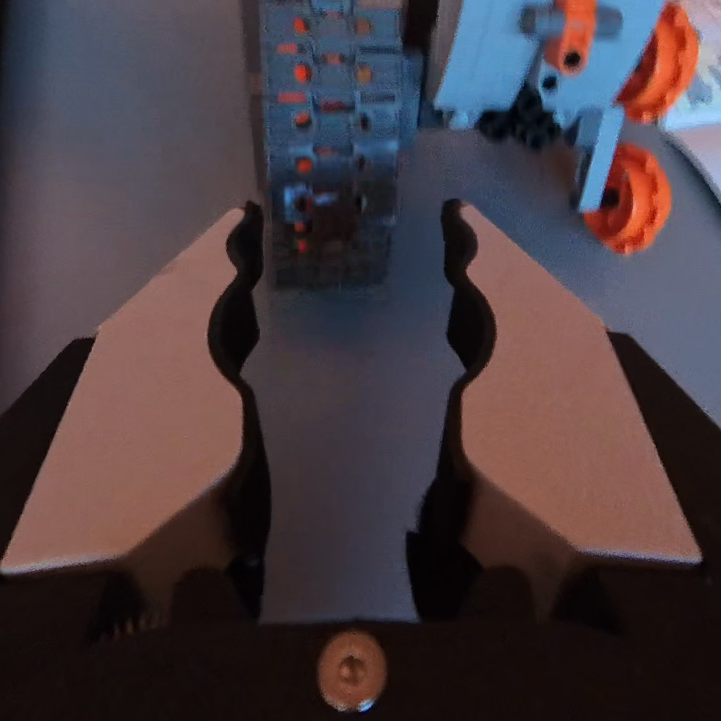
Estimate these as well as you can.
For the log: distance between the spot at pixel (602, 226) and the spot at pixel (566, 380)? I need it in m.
That's roughly 0.156 m.
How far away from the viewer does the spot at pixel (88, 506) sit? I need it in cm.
It's 7.2 cm away.
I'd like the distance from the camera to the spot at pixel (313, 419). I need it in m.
Roughly 0.192 m.
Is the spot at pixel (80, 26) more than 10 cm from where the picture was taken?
Yes
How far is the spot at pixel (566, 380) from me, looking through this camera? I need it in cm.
8.6 cm, roughly.
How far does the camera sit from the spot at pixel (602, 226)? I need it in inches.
Roughly 8.6 in.
